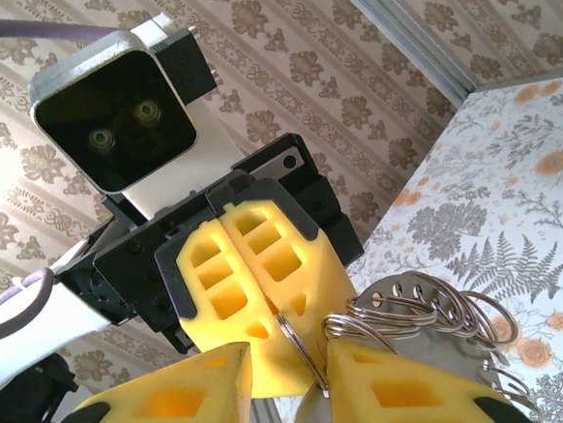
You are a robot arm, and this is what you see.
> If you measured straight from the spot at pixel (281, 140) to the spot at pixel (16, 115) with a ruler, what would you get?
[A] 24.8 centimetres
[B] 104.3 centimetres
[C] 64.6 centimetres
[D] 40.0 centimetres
C
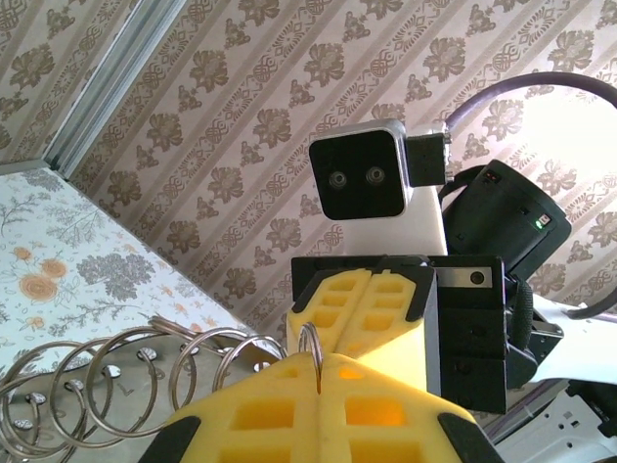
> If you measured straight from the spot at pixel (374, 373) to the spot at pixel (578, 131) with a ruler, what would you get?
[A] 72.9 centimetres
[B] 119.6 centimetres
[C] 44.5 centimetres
A
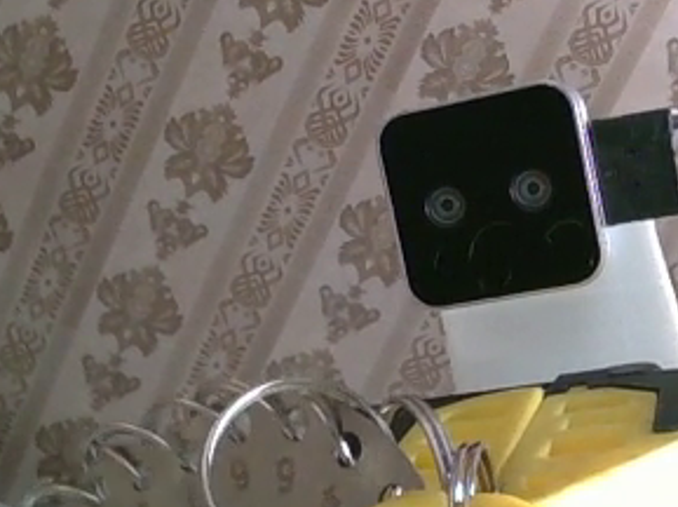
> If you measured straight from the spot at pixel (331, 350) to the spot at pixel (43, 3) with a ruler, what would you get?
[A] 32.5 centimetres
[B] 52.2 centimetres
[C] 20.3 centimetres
A
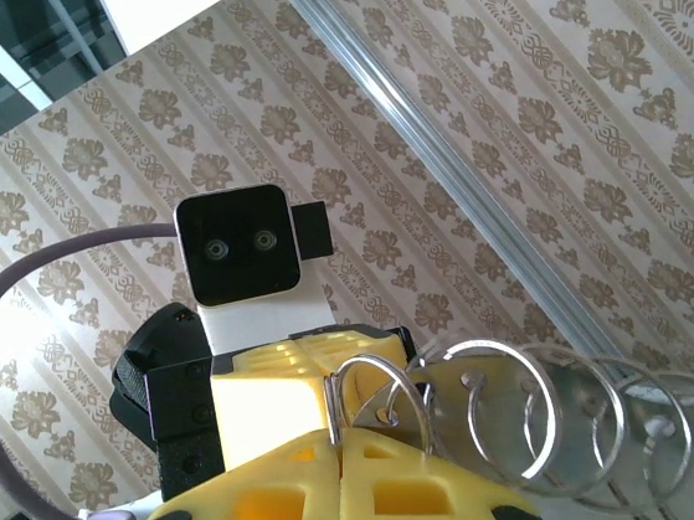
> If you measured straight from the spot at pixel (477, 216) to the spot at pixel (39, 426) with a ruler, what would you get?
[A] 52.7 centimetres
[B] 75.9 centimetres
B
